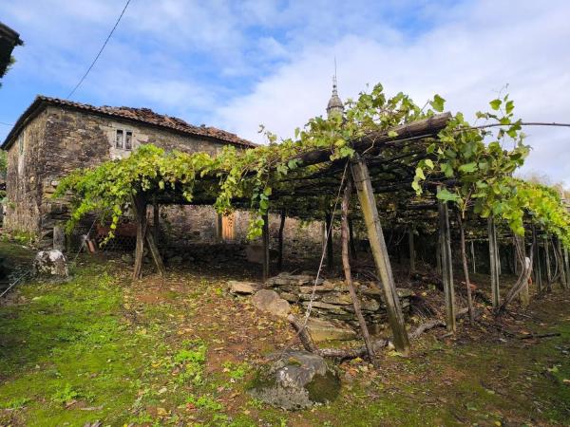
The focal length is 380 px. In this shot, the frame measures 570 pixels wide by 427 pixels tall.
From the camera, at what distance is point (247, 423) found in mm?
3408

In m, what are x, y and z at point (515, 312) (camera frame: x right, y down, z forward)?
(5.10, 2.20, 8.34)

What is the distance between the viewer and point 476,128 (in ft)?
12.6

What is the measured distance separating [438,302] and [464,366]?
331cm

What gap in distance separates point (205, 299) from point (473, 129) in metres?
5.73

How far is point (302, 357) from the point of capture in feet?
13.6

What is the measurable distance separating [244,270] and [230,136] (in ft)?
24.5

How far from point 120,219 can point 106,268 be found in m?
3.24

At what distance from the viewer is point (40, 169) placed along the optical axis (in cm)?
1201

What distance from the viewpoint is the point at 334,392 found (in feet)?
13.0

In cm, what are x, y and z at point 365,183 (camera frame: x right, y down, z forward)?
(106, -40, 498)

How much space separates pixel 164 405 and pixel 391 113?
3972mm

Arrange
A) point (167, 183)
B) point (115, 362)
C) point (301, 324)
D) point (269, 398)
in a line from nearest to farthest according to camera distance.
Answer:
1. point (269, 398)
2. point (115, 362)
3. point (301, 324)
4. point (167, 183)

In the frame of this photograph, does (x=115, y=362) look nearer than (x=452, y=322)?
Yes

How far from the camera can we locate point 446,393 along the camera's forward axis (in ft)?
13.4

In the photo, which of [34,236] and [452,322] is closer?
[452,322]

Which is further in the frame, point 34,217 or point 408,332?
point 34,217

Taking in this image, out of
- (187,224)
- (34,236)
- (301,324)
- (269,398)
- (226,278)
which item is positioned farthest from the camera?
(187,224)

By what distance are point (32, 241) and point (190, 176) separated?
831 cm

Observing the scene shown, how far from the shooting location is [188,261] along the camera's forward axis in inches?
455

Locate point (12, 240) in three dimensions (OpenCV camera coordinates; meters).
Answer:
(-8.96, 0.89, 12.41)

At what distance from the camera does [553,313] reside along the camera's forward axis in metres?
8.73

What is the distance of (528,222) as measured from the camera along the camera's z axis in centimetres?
1017
